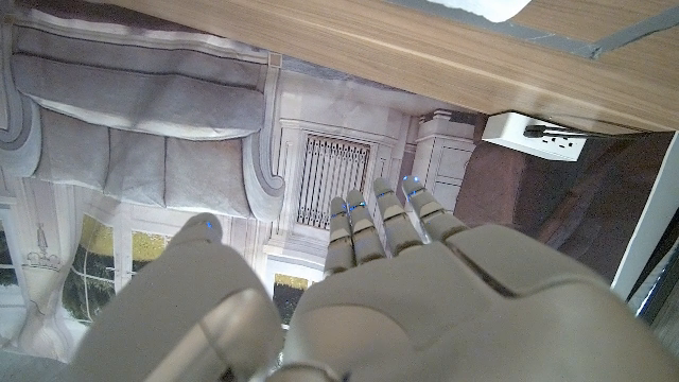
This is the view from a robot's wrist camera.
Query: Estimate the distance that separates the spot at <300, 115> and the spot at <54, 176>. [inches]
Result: My estimate is 24.3 inches.
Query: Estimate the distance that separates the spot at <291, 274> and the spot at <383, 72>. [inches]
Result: My estimate is 16.9 inches.
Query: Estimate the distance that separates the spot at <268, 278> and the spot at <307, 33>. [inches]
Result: My estimate is 18.2 inches.
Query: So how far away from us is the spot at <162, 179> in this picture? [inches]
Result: 20.3 inches from the camera.
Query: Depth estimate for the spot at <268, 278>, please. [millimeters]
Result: 554 millimeters, roughly.
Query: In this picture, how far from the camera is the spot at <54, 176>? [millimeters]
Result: 567 millimeters.
